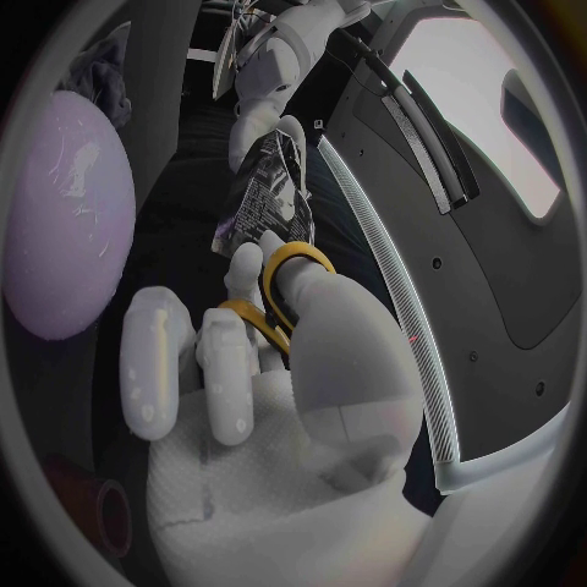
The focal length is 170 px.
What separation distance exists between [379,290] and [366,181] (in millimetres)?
1024

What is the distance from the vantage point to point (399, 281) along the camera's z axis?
1240 mm

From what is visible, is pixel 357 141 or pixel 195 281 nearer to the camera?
pixel 195 281

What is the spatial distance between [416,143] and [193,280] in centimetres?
90.0

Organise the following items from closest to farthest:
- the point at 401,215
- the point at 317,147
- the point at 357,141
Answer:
the point at 401,215 < the point at 357,141 < the point at 317,147

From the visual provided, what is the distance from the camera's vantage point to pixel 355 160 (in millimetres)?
1718

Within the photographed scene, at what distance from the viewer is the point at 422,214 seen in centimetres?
104.1

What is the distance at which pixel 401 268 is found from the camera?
4.017ft

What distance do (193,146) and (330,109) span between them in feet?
7.542

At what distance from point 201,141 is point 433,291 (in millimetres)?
2212

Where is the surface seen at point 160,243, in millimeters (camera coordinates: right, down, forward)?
(-599, -182, 623)

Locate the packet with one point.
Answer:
[269,203]

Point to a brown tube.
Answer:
[104, 502]

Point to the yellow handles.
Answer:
(272,273)

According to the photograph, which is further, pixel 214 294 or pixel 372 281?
pixel 372 281

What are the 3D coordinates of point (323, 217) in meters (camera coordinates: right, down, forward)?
(0.304, -0.533, 1.380)

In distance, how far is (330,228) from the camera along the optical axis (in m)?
1.359

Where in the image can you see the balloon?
[67, 232]

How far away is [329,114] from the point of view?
2.106m

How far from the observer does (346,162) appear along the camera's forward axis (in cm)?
184.7

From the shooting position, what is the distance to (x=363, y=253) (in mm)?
1436
